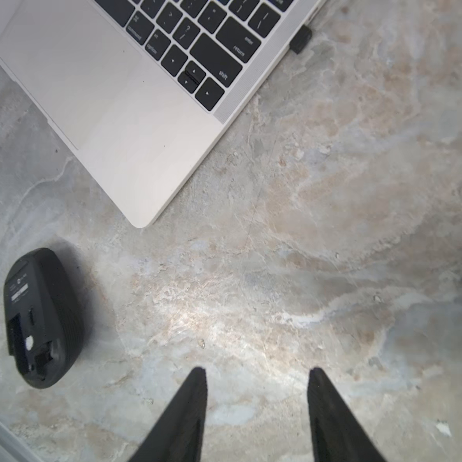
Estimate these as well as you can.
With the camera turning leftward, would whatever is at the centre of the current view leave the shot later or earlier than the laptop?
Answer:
Earlier.
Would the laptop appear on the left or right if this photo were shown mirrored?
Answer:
Right.
